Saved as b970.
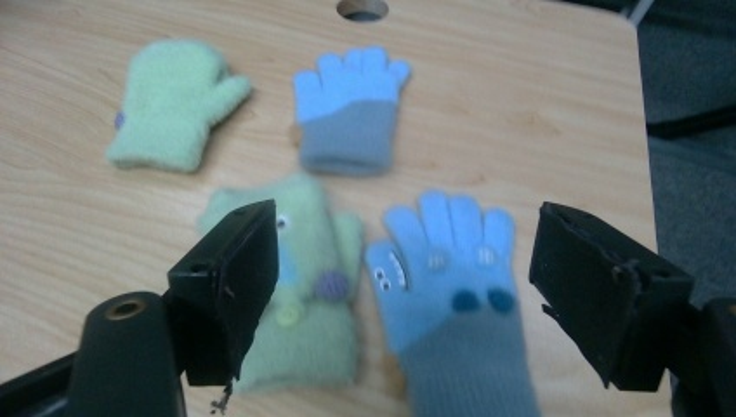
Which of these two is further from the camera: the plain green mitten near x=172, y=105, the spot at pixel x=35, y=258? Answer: The plain green mitten near x=172, y=105.
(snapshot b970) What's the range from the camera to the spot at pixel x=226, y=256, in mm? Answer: 71 mm.
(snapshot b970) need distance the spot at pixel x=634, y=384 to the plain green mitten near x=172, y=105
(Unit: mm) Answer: 274 mm.
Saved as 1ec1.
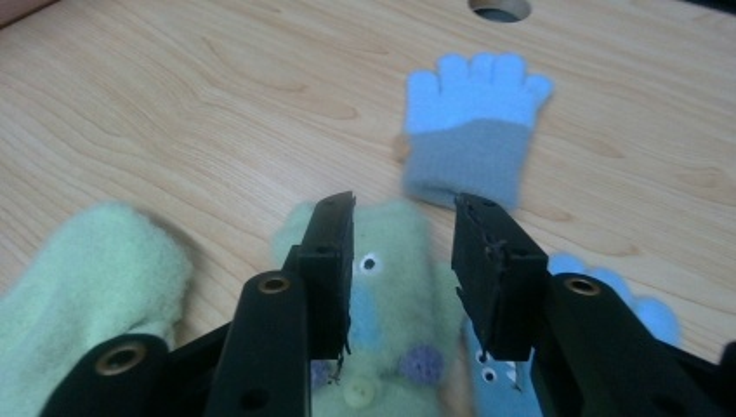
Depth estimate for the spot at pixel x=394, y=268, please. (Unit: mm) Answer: 153 mm.
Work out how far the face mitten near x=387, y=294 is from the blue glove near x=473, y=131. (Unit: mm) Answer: 111 mm.
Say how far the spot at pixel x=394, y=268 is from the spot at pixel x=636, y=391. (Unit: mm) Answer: 109 mm.
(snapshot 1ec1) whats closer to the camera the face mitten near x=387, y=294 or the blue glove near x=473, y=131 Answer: The face mitten.
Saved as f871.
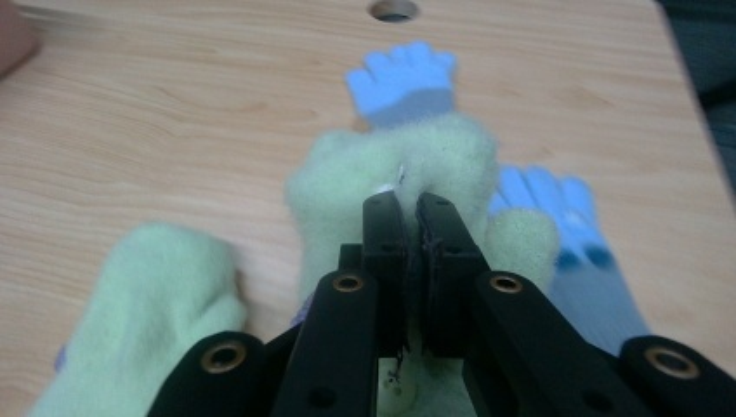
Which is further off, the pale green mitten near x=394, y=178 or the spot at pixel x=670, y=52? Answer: The spot at pixel x=670, y=52.
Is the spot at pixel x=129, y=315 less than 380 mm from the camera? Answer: Yes.
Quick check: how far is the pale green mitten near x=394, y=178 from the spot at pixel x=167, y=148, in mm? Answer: 217 mm.
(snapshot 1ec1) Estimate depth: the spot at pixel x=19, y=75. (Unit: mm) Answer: 253 mm.
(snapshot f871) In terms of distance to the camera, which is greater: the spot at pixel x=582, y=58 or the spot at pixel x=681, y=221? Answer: The spot at pixel x=582, y=58.
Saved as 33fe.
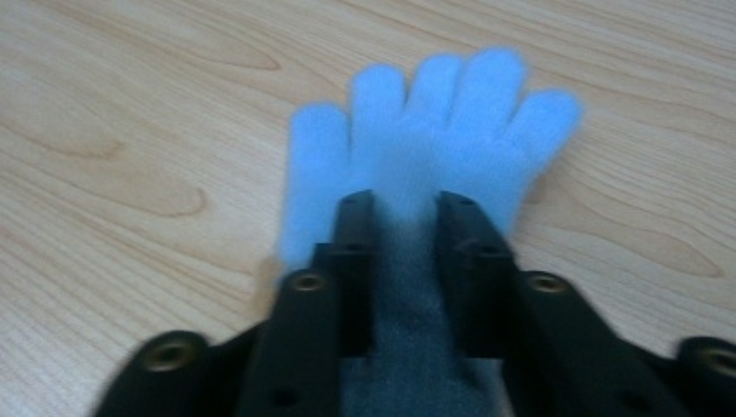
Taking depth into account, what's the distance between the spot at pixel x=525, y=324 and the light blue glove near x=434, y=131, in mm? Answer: 68 mm.
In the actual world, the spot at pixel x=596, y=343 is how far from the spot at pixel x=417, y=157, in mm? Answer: 68 mm.
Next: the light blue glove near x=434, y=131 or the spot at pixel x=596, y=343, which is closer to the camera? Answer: The spot at pixel x=596, y=343.
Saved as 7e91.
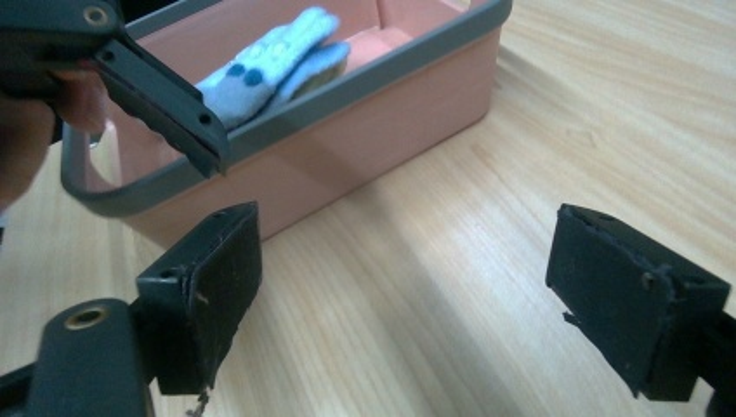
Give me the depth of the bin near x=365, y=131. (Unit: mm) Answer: 220 mm.
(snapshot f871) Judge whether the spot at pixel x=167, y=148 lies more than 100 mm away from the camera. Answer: Yes.
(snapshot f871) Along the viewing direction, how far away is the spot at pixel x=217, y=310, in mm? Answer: 174 mm.
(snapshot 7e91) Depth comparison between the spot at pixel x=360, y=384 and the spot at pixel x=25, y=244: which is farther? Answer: The spot at pixel x=25, y=244.
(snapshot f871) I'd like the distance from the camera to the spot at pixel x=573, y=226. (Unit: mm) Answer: 207 mm.
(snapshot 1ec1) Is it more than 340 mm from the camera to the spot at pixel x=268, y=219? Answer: No.
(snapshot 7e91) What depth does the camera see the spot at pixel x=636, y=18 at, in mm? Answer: 304 mm.
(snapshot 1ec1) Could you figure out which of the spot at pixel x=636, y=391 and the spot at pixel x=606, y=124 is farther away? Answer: The spot at pixel x=606, y=124.
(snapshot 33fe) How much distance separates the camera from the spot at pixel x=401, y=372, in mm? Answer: 83 mm.
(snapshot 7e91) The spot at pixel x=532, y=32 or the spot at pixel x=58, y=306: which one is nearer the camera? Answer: The spot at pixel x=58, y=306.
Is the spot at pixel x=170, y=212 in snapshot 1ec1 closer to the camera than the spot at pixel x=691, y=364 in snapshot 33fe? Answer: No.
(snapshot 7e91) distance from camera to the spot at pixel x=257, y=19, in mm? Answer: 320 mm.
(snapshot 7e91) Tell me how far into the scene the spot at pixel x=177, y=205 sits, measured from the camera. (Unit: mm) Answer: 192 mm.
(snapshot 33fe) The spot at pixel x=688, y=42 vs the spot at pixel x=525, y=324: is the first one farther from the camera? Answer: Yes.
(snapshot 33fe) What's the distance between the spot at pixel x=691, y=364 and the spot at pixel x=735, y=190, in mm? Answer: 102 mm.
